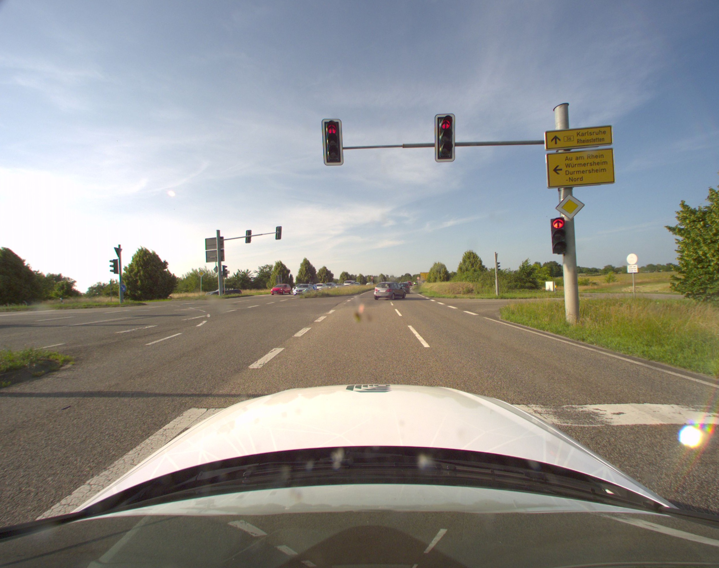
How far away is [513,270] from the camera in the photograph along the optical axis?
2983cm

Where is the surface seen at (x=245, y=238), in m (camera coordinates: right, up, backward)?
(-12.79, 4.65, -28.88)

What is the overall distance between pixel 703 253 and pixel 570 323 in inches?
318

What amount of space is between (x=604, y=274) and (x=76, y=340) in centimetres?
7083

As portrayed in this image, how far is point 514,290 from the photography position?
90.0 feet

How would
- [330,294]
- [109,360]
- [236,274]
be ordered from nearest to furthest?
[109,360] → [330,294] → [236,274]

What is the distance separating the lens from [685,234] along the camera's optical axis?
11578mm

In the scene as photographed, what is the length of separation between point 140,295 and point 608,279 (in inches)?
3131

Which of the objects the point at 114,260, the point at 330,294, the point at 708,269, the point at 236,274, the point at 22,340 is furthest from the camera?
the point at 236,274

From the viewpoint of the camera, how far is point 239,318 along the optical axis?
39.2 feet

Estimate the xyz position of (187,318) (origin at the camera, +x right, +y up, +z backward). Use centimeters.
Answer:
(-800, -162, -1213)

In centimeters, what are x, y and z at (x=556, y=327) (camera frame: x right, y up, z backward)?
(573, -133, -805)

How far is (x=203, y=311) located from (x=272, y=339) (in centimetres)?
1050

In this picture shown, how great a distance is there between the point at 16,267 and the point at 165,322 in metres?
43.3

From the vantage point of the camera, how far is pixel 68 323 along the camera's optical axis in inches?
449

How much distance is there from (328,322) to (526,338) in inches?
256

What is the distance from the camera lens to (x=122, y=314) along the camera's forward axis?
1458cm

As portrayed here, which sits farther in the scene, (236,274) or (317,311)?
(236,274)

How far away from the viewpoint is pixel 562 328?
25.7 feet

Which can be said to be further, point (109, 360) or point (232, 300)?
point (232, 300)

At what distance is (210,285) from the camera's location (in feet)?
193

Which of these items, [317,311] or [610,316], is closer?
[610,316]

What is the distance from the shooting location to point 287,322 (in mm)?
10688
